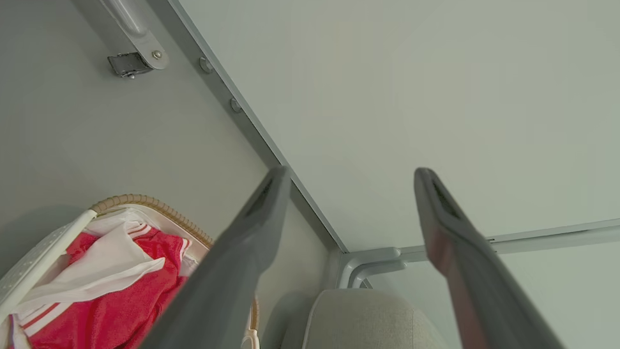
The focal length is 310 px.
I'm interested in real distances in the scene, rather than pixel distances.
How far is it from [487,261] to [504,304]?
0.45 inches

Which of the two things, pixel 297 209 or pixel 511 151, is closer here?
pixel 511 151

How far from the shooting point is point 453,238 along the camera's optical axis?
0.08 m

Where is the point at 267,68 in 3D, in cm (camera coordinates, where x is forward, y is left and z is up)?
(62.1, 8.2, 21.0)

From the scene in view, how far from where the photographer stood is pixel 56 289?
1.042ft

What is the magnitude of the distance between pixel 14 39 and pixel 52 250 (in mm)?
332

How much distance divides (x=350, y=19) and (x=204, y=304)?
0.55m

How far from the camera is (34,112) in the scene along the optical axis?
43.3 cm

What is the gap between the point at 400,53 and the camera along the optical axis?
0.53 m

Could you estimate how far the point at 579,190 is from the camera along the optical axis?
0.61 meters

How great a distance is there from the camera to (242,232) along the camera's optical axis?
0.08 meters

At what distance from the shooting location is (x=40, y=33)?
1.484 ft

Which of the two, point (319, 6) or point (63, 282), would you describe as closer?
point (63, 282)

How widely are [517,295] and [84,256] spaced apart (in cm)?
41.4

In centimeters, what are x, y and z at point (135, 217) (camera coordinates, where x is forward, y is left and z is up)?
(39.4, 20.7, -5.0)

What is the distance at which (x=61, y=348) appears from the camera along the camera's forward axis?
1.012 ft

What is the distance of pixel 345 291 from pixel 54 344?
51.9 centimetres

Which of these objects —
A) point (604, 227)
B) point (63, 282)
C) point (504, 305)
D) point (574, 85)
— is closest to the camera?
point (504, 305)

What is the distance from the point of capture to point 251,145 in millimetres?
804

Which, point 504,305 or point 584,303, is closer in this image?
point 504,305

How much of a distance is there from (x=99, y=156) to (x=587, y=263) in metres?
1.12

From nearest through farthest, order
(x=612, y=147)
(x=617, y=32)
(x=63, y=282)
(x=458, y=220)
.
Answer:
(x=458, y=220)
(x=63, y=282)
(x=617, y=32)
(x=612, y=147)

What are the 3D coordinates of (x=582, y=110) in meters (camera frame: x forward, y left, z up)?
(0.501, -0.492, 0.115)
